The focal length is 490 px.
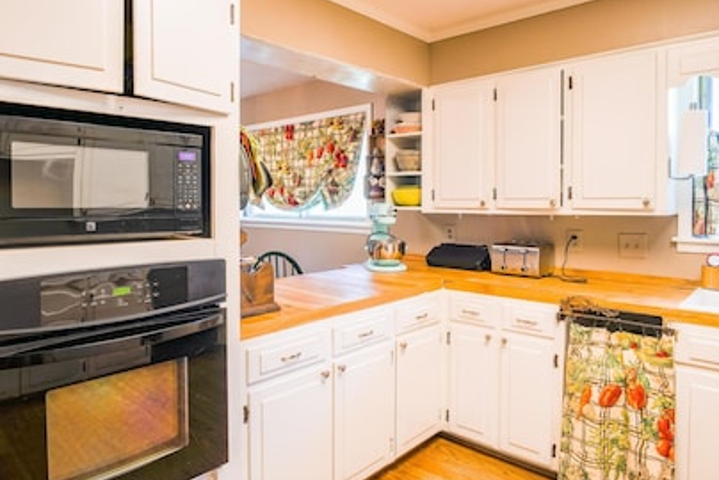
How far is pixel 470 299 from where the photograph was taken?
2.68 meters

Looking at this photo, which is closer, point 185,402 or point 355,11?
point 185,402

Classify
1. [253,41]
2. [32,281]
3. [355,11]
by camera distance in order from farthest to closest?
[355,11] > [253,41] > [32,281]

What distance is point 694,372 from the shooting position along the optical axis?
2094mm

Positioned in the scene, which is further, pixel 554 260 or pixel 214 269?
pixel 554 260

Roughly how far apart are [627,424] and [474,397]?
73 cm

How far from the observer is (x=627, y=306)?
222 centimetres

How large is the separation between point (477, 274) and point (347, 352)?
3.67ft

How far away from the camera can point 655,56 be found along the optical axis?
2.45 meters

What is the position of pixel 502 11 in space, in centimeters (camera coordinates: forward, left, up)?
(294, -85, 139)

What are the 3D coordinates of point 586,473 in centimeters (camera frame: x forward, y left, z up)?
(227, -99, -102)

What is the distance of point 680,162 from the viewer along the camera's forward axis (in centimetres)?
245

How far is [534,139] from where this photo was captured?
9.14ft

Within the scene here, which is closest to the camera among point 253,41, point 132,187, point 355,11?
point 132,187

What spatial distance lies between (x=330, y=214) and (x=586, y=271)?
240cm

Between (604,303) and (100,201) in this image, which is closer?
(100,201)

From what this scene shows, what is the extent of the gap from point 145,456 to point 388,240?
1969 millimetres

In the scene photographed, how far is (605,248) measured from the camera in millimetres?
2873

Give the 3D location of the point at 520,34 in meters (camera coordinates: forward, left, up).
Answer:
(2.96, -0.96, 1.25)

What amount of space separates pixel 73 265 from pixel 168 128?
51cm

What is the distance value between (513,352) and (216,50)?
1981 mm

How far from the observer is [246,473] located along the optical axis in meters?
1.79

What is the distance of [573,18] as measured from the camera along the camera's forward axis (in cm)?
277
